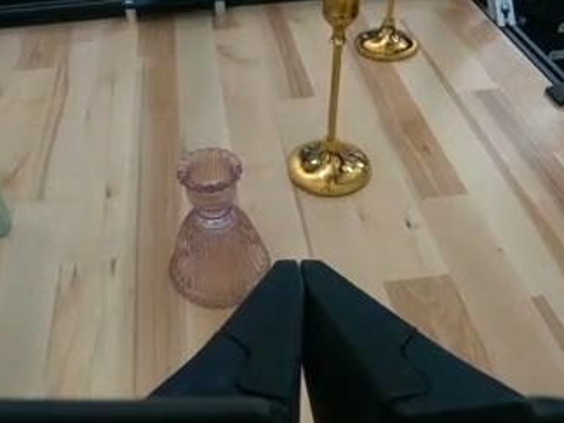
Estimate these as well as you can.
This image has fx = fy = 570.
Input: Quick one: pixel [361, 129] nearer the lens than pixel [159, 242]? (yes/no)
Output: no
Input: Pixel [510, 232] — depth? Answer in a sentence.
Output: Its depth is about 41.8 cm.
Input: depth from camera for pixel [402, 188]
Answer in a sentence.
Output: It's 45.3 cm away.
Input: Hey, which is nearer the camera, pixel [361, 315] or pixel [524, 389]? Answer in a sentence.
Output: The nearer one is pixel [361, 315].
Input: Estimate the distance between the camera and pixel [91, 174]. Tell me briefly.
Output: 46.8 cm, roughly.
